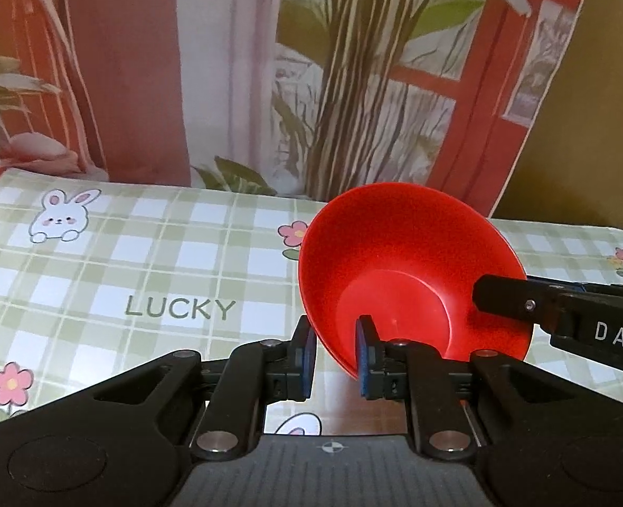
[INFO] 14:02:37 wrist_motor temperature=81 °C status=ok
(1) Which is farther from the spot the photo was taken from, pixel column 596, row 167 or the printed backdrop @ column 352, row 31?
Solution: pixel column 596, row 167
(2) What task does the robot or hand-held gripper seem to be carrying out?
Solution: Handling a bowl
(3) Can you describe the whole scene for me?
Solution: A red bowl is tilted on its side above a pale green and white checked cloth decorated with a cartoon rabbit, pink flowers and the word LUCKY. Black gripper jaws reach in from the bottom, and another black gripper part reaches in from the right. Behind the cloth is a printed backdrop showing plants and a red window-like frame, with a plain brown area at the right.
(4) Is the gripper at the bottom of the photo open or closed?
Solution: Partly open
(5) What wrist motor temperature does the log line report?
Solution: The log line reports a wrist motor temperature of 81 °C.
